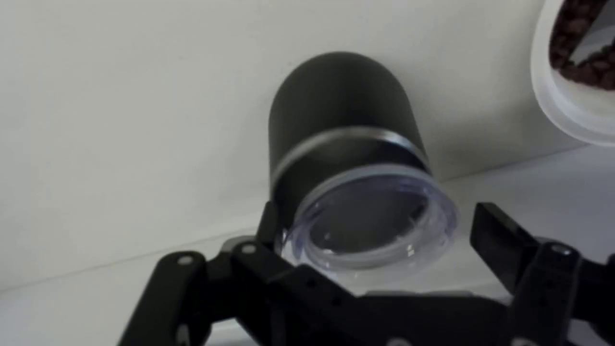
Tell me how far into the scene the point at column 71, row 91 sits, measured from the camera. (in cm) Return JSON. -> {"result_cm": 26.2}
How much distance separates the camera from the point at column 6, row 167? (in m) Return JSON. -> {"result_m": 0.312}
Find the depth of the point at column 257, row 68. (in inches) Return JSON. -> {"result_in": 9.7}
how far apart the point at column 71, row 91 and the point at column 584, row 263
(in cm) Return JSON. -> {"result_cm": 31.7}
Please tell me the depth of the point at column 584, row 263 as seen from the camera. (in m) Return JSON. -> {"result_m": 0.115}
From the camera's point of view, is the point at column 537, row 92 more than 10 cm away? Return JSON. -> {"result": true}
